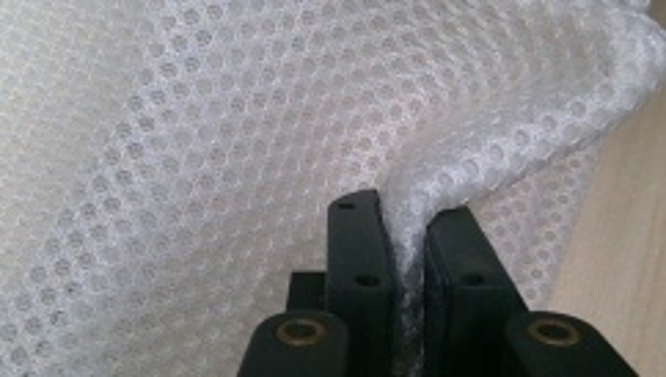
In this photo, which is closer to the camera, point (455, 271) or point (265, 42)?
point (455, 271)

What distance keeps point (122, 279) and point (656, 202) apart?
0.128 metres

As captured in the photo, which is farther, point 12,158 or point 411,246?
point 12,158

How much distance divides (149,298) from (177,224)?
0.015 m

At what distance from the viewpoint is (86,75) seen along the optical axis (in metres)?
0.125

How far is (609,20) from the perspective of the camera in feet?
0.319

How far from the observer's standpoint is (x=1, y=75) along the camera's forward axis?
0.433 ft

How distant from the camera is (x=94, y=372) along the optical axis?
103 millimetres

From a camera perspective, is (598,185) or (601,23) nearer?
(601,23)

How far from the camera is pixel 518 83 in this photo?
0.341ft

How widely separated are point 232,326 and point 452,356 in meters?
0.050

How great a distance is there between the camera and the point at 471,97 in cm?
10.7

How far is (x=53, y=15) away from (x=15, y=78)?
0.054 ft

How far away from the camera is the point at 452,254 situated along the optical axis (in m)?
0.083

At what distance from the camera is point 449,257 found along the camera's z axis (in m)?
0.083

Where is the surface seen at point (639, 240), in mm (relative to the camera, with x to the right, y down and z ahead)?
(77, 13, 146)

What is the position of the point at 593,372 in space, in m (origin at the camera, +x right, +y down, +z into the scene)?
(0.028, 0.020, 0.063)
